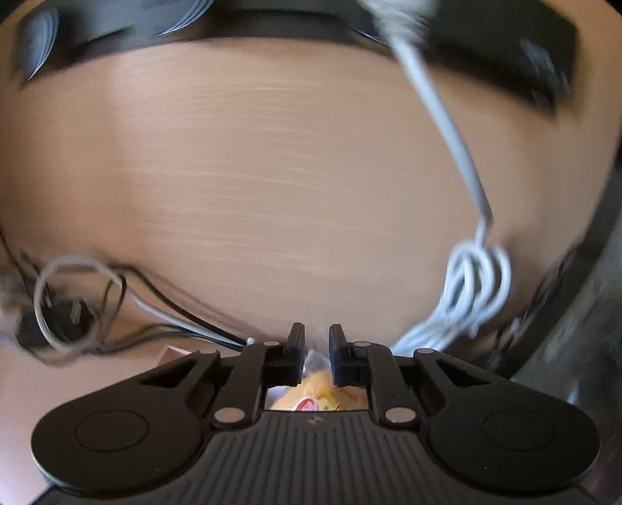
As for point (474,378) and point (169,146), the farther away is point (169,146).
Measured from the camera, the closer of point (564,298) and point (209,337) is point (564,298).
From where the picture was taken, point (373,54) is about 5.5 in away.
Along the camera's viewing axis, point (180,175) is 7.5 in out.
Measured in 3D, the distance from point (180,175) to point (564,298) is 10.9 in.
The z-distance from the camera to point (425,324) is 9.3 in.
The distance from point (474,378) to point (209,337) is 9.9 in.
